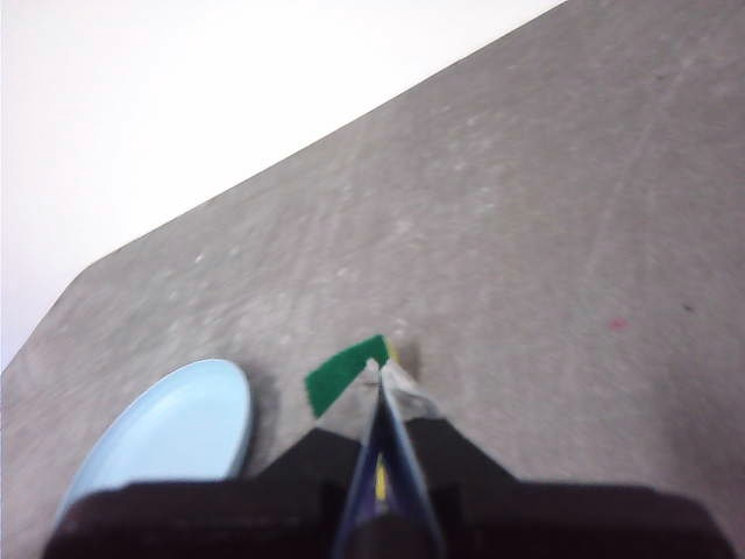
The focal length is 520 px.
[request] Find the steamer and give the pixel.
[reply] I can't spot any steamer.
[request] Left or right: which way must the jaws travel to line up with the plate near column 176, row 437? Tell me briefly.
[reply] Measured against the claw, the plate near column 176, row 437 lies left.
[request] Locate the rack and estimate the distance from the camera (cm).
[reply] I can't spot any rack.
